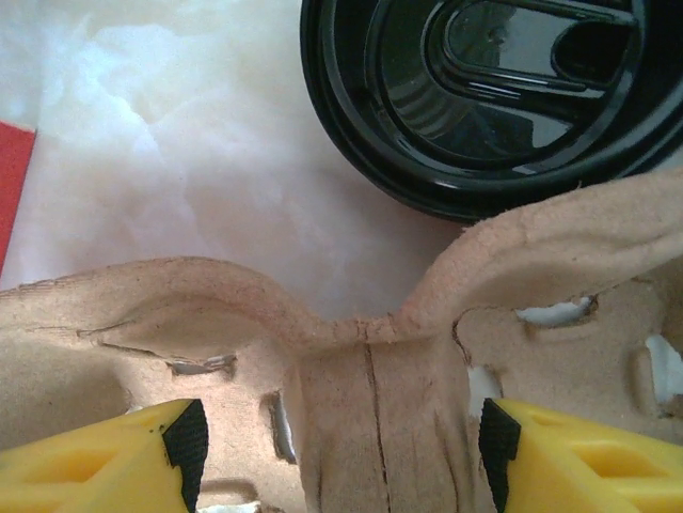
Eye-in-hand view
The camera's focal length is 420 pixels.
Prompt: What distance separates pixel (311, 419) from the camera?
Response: 8.4 centimeters

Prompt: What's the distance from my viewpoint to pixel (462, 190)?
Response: 9.4 centimeters

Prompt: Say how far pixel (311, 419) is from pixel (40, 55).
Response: 14.1 centimeters

